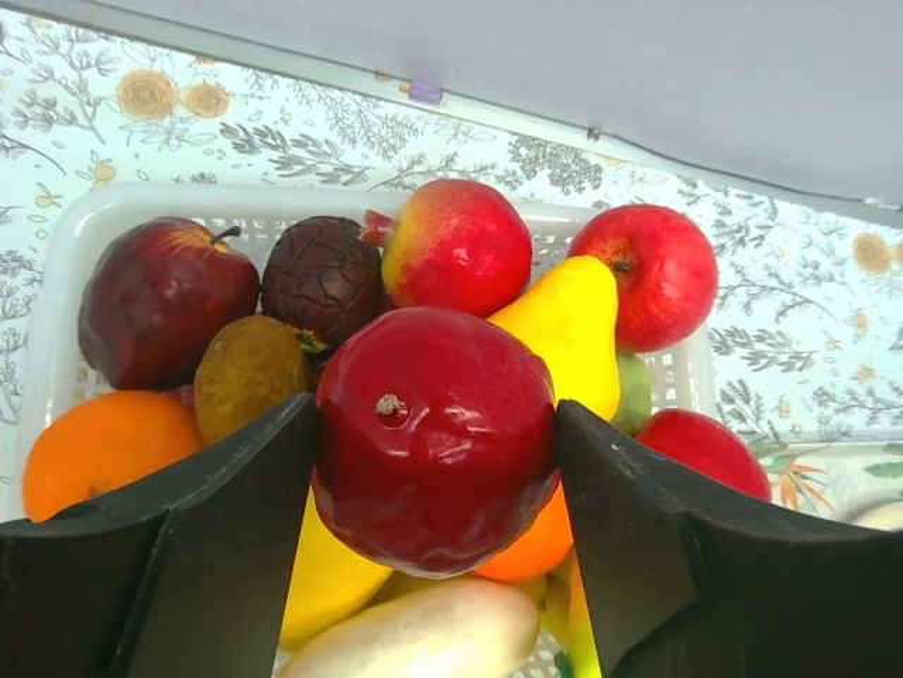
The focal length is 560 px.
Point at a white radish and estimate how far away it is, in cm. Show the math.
Pixel: (462, 627)
Edges: (330, 628), (539, 628)
Apparent size = 539 - 330 = 209 px
Actual size: about 9.2 cm
Depth = focal length * actual size / apparent size = 560 * 9.2 / 209 = 24.7 cm
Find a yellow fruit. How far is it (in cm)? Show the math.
Pixel: (566, 317)
Edges: (538, 281), (618, 380)
Apparent size = sqrt((618 - 538)^2 + (380 - 281)^2) = 127 px
Actual size: about 5.6 cm
Depth = focal length * actual size / apparent size = 560 * 5.6 / 127 = 24.7 cm
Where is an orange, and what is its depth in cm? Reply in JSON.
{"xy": [117, 437], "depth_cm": 21.5}
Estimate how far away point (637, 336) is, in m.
0.28
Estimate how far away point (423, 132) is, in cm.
42.7
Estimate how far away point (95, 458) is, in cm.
21.0
